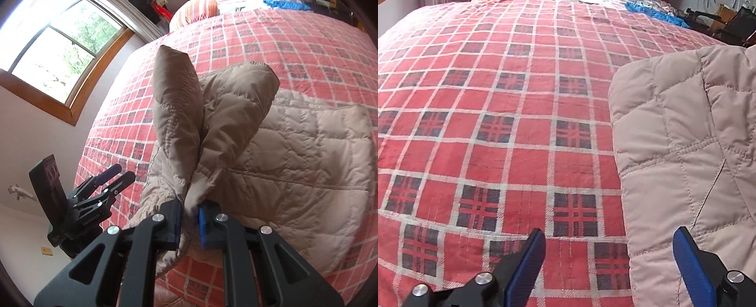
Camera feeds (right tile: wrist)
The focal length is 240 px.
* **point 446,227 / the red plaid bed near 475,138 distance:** 109 mm
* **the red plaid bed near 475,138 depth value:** 263 mm
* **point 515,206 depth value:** 216 mm
